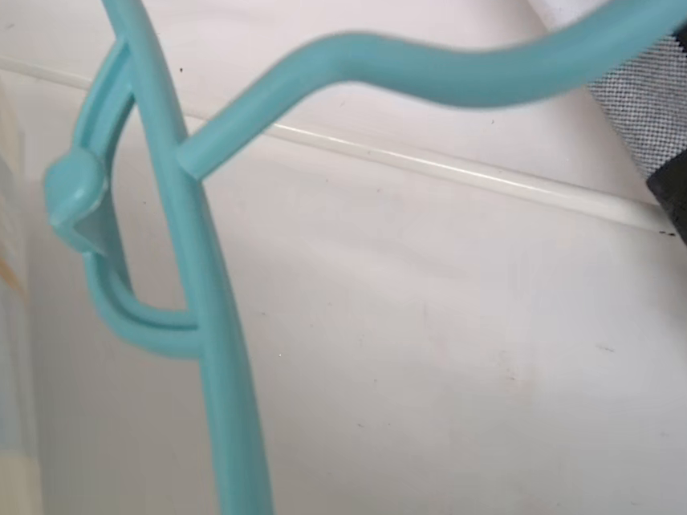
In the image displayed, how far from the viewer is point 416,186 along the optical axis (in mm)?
330

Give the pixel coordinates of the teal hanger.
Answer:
(229, 409)

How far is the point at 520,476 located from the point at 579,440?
0.115ft

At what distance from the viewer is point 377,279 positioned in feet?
0.973

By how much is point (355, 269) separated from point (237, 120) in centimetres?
21.4

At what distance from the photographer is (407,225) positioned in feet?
1.037

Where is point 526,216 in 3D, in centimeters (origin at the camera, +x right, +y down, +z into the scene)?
(10.0, -2.0, 33.1)

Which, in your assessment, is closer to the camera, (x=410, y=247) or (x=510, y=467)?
(x=510, y=467)

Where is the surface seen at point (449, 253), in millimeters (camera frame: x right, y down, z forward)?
(55, 0, 312)

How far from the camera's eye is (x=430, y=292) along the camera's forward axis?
0.297 meters

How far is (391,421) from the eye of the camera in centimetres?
25.9

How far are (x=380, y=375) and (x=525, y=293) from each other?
0.302ft

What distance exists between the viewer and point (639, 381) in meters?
0.292

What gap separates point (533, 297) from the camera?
306 millimetres

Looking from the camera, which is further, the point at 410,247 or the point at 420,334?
the point at 410,247

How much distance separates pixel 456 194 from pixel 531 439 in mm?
133

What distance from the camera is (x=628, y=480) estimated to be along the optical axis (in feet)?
0.874

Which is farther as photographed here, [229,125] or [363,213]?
[363,213]
